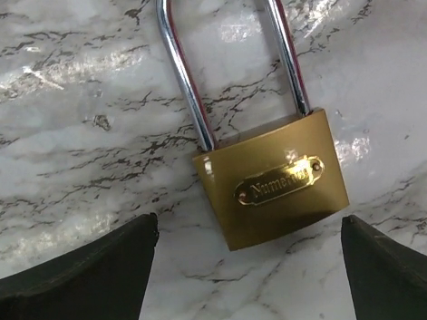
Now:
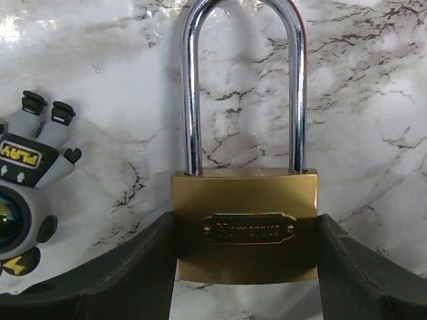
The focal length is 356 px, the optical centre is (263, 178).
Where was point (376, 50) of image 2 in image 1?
[144, 188]
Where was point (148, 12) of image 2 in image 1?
out of view
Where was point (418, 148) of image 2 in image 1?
[245, 279]
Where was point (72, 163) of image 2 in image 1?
out of view
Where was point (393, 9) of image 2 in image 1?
[154, 142]
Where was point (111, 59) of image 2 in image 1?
out of view
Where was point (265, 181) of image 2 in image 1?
moved
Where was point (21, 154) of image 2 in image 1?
out of view
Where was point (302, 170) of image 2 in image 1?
moved
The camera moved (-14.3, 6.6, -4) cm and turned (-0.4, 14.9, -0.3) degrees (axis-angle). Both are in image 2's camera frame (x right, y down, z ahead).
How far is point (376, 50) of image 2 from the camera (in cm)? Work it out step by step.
Same point in image 1: (144, 188)
Lens distortion: small
With the camera's turn undone = (144, 188) rotated by (0.4, -14.9, 0.3) degrees = (28, 186)
Parallax in x = 28 - 376 = -348 px
Pixels from centre = 28 - 263 = -235 px
Depth = (focal length * move right - pixels from centre * move ahead) / parallax = (356 * (-14.3) - (-235) * (-4)) / (-348) = (-5090.8 - 940) / (-348) = -6030.8 / (-348) = 17.3 cm
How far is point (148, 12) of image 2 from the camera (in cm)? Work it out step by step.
Same point in image 1: out of view, so can't triangulate
Depth ~ 12.7 cm
